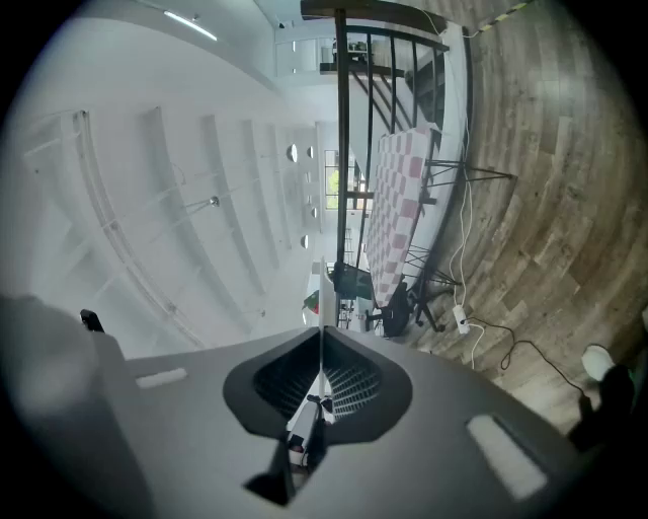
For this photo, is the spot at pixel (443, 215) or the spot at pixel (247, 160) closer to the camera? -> spot at pixel (443, 215)
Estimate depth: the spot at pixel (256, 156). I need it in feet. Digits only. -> 14
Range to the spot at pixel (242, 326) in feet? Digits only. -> 14
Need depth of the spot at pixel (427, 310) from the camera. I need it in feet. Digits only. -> 5
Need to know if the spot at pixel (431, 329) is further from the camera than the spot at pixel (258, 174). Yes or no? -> No
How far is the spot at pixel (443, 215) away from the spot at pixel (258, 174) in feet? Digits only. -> 17
